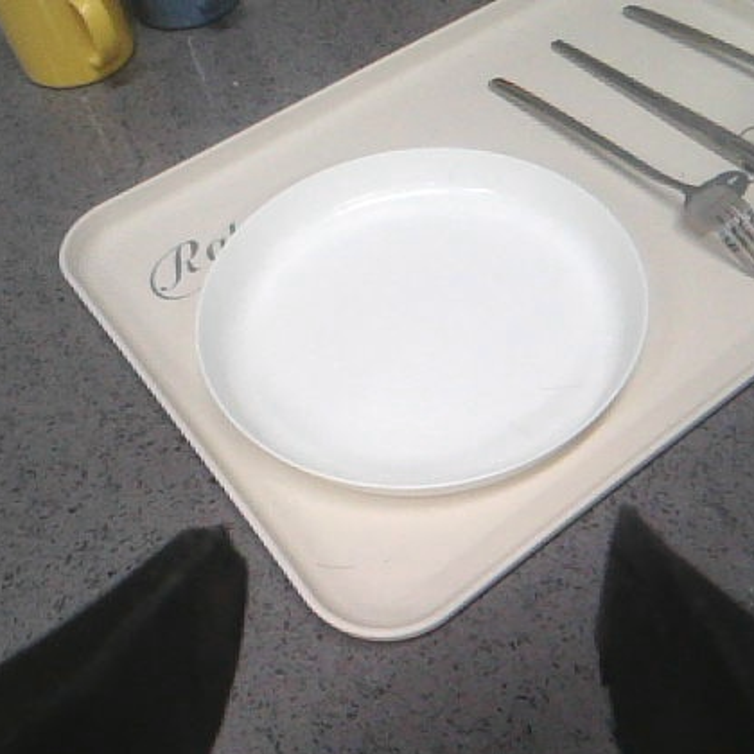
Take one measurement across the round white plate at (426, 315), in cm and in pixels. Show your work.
Actual size ≈ 18.3 cm
Edge pixels: (198, 321), (645, 321)
Apparent size = 645 - 198 = 447 px
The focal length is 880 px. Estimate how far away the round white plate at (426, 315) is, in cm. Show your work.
Depth = focal length * actual size / apparent size = 880 * 18.3 / 447 = 36.0 cm
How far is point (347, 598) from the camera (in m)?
0.306
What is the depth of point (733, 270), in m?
0.383
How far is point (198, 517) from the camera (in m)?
0.332
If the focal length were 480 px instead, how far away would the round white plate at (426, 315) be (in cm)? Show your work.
Depth = focal length * actual size / apparent size = 480 * 18.3 / 447 = 19.7 cm
